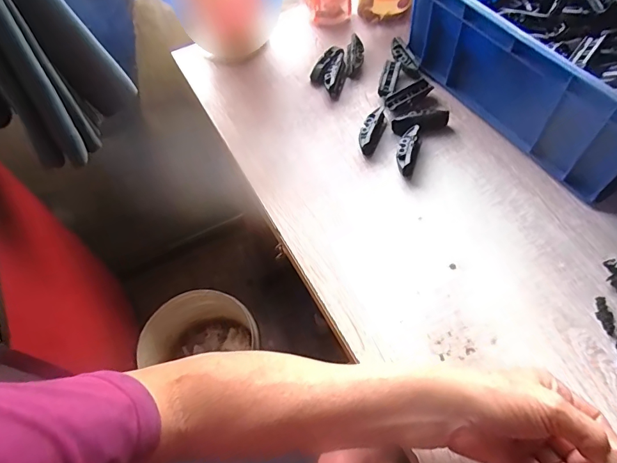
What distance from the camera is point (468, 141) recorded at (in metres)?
0.525

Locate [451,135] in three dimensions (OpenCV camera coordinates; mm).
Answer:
(180, -120, 528)

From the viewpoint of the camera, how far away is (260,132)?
0.568m

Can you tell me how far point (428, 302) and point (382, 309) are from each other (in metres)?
0.048

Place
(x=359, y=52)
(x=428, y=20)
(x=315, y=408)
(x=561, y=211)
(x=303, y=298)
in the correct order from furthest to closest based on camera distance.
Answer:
(x=303, y=298) > (x=359, y=52) > (x=428, y=20) > (x=561, y=211) > (x=315, y=408)

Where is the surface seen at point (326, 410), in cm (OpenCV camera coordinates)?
(1.4, 13.8, 32.4)

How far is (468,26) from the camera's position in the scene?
0.480 meters

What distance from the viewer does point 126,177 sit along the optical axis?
107.9 centimetres

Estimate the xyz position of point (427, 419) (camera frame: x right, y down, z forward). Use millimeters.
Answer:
(88, 139, 312)

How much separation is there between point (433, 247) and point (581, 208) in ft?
0.563

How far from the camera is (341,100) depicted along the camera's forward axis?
576 mm

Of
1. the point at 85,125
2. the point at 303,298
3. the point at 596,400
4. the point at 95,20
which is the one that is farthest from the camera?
the point at 303,298

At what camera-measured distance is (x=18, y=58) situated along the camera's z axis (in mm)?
552

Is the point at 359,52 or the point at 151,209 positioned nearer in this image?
the point at 359,52

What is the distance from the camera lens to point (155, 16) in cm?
88.0

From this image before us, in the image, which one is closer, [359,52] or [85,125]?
[359,52]

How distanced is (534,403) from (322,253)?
0.237 meters

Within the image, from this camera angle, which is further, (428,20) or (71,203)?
(71,203)

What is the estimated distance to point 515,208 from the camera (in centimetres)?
47.5

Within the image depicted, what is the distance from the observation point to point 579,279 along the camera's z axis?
425mm

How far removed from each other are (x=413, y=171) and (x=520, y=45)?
0.542 feet

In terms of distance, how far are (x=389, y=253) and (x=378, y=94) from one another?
0.233m

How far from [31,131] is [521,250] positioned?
2.297 ft
